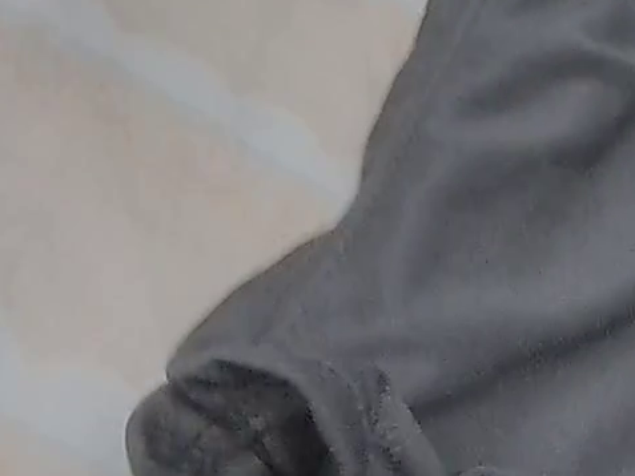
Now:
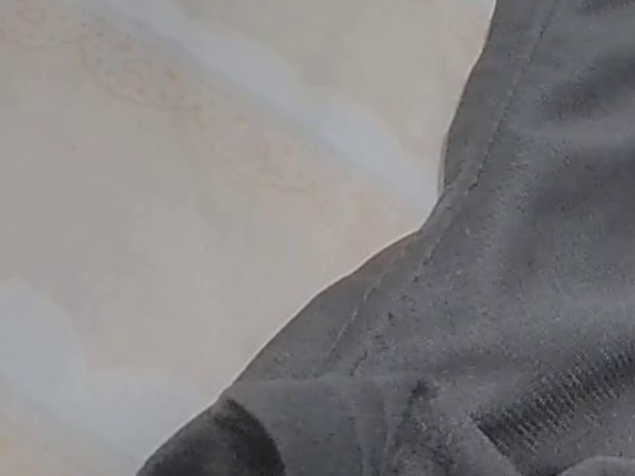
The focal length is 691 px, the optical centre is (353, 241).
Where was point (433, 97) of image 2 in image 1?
[357, 100]
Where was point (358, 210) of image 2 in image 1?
[280, 209]
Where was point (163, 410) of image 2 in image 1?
[91, 398]
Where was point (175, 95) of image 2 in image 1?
[106, 104]
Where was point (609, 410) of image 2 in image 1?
[520, 393]
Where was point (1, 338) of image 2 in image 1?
out of view
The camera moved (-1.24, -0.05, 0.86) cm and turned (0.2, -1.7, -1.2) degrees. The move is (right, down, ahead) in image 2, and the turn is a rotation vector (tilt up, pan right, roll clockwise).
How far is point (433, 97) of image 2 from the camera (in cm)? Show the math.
Same point in image 1: (357, 100)
Lens distortion: small
Corrected for the turn = (357, 100) rotated by (-0.2, 1.7, 1.2) degrees = (380, 103)
Shift in x = 380 - 433 = -53 px
Pixels from centre = 380 - 353 = 27 px
Depth = (focal length * move right - pixels from centre * move ahead) / shift = (691 * (-1.24) - 27 * 0.86) / (-53) = (-856.84 - 23.22) / (-53) = -880.06 / (-53) = 16.6 cm
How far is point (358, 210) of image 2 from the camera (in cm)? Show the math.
Same point in image 1: (280, 209)
Lens distortion: small
Corrected for the turn = (280, 209) rotated by (-0.2, 1.7, 1.2) degrees = (301, 210)
Shift in x = 301 - 358 = -57 px
Pixels from centre = 301 - 353 = -52 px
Depth = (focal length * move right - pixels from centre * move ahead) / shift = (691 * (-1.24) - (-52) * 0.86) / (-57) = (-856.84 - (-44.72)) / (-57) = -812.12 / (-57) = 14.2 cm
